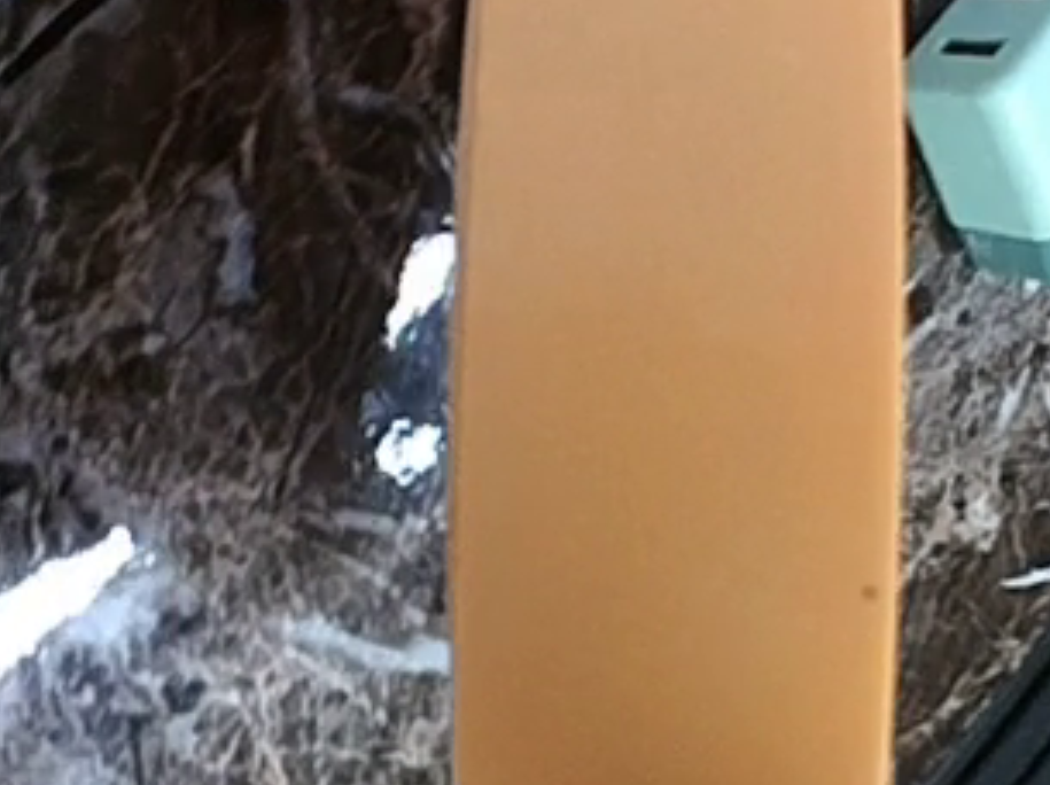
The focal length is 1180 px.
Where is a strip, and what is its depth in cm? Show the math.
Location: (676, 280)
Opposite edges: (460, 276), (904, 284)
Apparent size = √((904 - 460)² + (284 - 276)²) = 444 px
True size ≈ 3.1 cm
Distance from the camera = focal length · true size / apparent size = 1180 · 3.1 / 444 = 8.2 cm
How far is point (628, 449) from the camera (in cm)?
8.0
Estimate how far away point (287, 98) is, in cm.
13.0
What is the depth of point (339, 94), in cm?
13.4
